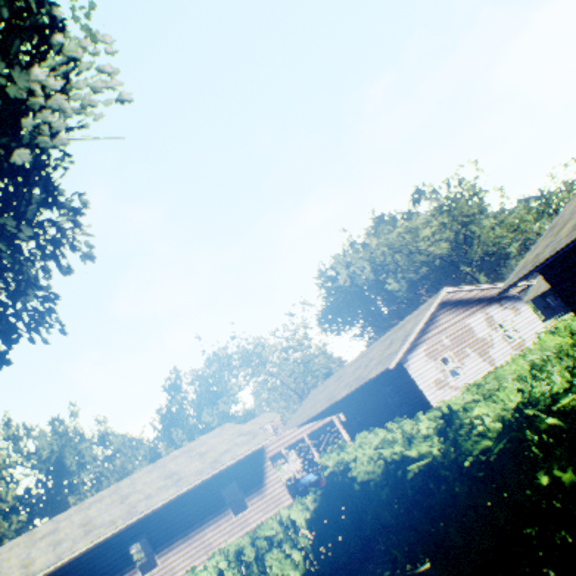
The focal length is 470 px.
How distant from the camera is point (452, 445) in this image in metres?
6.01

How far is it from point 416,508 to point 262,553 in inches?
275

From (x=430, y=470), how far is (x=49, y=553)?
64.4 ft

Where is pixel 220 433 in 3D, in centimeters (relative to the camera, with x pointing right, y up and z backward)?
(-419, -886, -2763)

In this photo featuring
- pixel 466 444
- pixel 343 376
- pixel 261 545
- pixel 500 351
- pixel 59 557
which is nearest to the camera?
pixel 466 444

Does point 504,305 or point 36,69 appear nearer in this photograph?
point 36,69

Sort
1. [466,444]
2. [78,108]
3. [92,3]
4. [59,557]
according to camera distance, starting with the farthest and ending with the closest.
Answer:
[59,557], [92,3], [78,108], [466,444]

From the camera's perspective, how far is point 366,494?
438 inches

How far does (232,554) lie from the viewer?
12394 millimetres

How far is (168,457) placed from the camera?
26866 mm

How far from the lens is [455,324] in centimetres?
2917

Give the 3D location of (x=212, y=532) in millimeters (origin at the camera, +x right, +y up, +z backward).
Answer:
(-3666, -11806, -21677)

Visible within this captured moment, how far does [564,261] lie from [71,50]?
14.5 meters

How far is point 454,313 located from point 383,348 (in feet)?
15.1

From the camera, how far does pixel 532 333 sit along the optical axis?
3069 centimetres

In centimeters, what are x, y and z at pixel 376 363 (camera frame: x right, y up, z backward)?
(509, -463, -2920)

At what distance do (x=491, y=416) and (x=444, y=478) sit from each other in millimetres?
1043

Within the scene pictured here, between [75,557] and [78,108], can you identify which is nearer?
[78,108]

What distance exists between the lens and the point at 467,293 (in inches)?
1206

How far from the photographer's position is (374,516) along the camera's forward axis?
467 inches

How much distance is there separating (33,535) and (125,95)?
23.3 m

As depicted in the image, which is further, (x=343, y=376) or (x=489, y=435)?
(x=343, y=376)

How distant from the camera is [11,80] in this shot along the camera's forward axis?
9.27m
